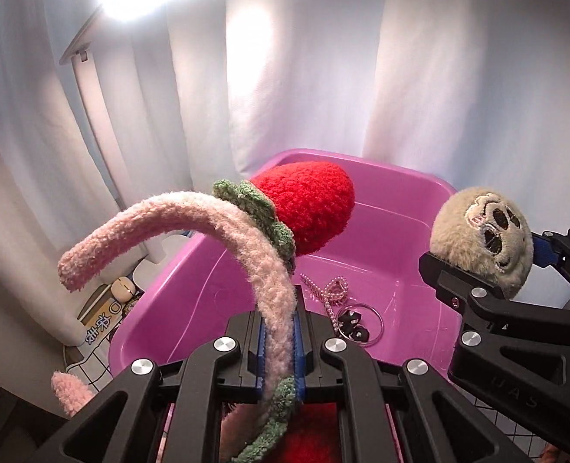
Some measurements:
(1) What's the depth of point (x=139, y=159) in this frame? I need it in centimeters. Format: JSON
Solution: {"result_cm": 35.2}
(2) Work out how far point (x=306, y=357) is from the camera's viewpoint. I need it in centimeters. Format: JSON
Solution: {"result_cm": 7.5}
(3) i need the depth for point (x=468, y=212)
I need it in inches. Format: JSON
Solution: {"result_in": 4.4}
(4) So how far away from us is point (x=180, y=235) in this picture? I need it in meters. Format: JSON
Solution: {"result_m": 0.504}
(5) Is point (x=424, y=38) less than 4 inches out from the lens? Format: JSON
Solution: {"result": false}
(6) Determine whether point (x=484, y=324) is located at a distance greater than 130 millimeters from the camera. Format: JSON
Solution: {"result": false}
